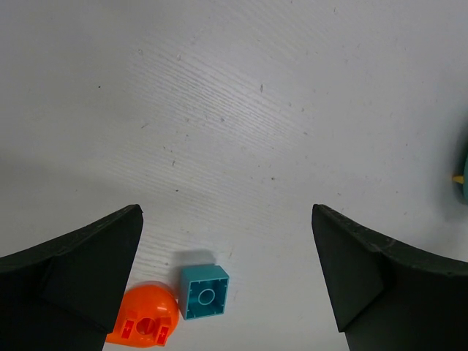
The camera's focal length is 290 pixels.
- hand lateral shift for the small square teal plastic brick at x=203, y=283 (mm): left: 19
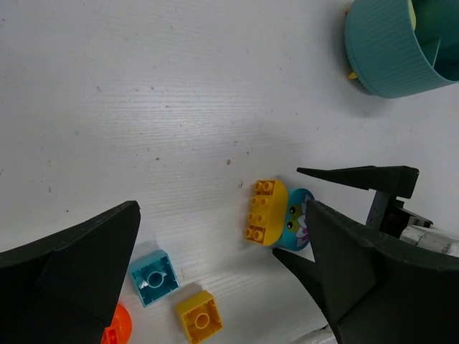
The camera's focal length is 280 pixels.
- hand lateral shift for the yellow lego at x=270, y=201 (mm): right: 43
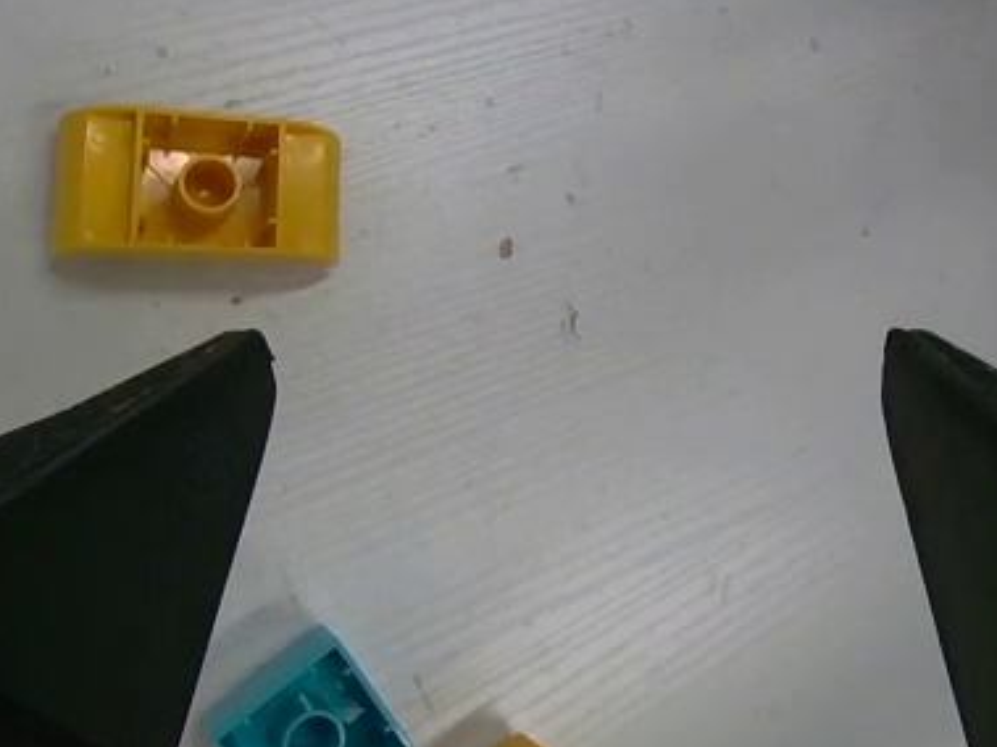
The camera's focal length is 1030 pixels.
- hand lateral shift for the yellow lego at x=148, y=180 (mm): left: 96
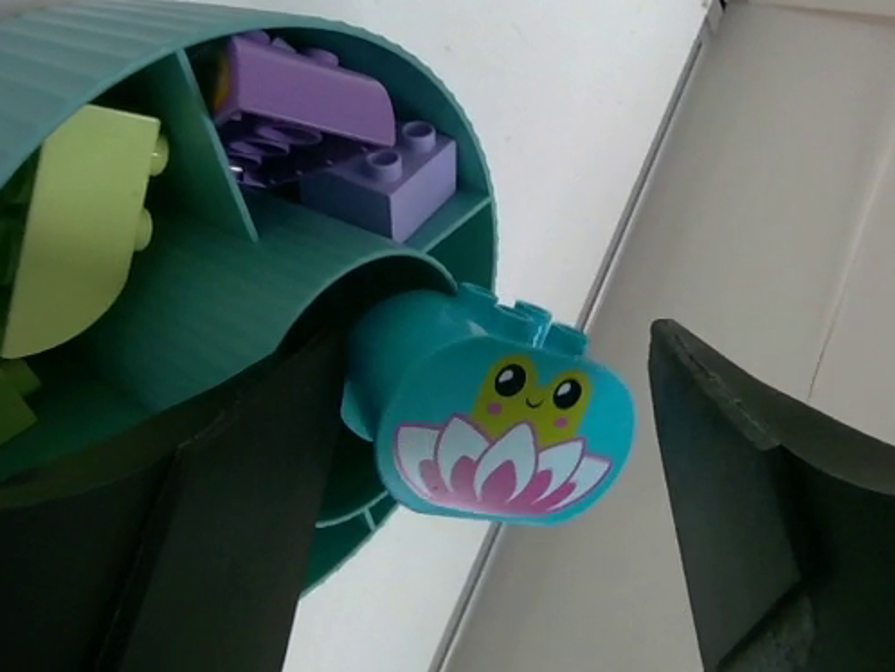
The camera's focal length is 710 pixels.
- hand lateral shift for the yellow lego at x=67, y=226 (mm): left: 76
